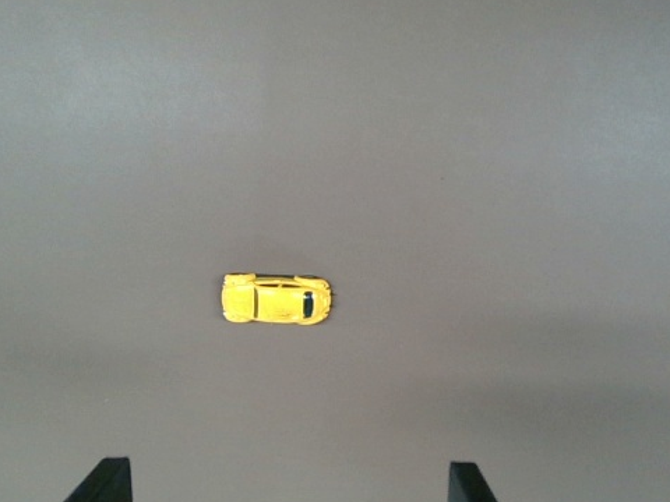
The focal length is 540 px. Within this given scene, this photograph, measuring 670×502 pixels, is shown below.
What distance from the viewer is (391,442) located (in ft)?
1.819

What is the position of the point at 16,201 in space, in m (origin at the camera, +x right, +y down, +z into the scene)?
(-0.317, -0.049, 0.533)

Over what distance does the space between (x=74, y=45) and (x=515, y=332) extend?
505 mm

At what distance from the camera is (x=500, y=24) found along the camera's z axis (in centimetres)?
49.4

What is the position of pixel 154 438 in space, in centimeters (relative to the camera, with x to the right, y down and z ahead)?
(-19.3, 20.0, 56.3)

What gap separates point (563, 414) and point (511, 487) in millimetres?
95

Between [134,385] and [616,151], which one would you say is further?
[134,385]

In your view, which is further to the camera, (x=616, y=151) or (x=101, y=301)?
(x=101, y=301)

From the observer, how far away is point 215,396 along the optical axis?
0.555 meters

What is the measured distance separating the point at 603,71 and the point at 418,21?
175mm

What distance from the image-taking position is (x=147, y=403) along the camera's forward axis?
55.8 centimetres

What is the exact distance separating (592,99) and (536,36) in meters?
0.077

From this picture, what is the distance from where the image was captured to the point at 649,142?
50.5 centimetres

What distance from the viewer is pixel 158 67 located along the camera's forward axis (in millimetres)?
510

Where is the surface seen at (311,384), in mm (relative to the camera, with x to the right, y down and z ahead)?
(-24, 137, 550)

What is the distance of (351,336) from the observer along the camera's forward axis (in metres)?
0.541

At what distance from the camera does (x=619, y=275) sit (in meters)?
0.523

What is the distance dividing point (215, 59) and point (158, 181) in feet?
0.419

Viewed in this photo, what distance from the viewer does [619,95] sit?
1.640 feet

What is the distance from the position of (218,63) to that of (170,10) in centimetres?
6.3
